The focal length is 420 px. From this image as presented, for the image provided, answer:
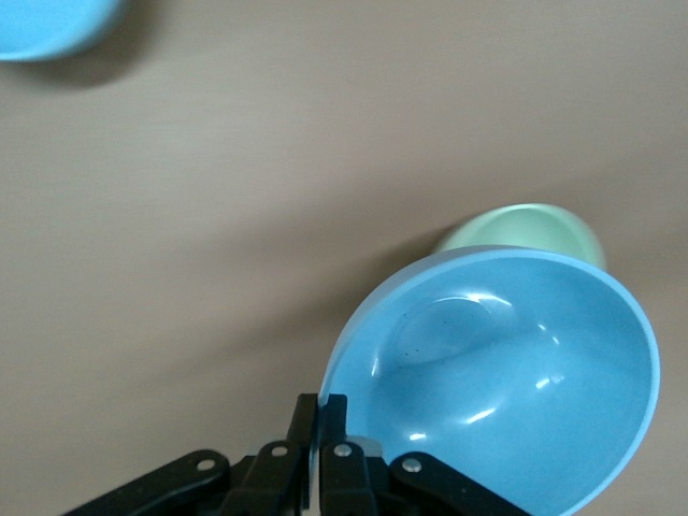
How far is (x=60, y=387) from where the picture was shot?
1.003ft

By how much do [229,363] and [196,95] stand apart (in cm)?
20.0

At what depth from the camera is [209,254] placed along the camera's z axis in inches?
12.08

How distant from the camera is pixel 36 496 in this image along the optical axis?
0.320 metres

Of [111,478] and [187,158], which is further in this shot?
[111,478]

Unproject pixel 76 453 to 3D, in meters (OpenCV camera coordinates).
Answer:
(-0.209, 0.147, 0.319)

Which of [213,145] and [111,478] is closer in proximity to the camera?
[213,145]

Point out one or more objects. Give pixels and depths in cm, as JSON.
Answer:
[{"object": "green bowl", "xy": [528, 228], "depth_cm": 33.5}]

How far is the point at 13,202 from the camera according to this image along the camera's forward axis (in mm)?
277

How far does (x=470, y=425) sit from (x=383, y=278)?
0.505 ft

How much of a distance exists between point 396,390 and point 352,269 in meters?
0.146

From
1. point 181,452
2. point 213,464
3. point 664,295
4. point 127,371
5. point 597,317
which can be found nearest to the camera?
point 213,464

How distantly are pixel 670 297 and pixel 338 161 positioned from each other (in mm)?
339

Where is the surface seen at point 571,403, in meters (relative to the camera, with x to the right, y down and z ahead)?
(0.099, 0.062, 0.182)

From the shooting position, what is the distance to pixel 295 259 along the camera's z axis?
0.319 m

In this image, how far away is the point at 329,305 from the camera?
332 mm

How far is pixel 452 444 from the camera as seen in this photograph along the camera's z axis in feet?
0.647

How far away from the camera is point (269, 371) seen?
33.6 centimetres
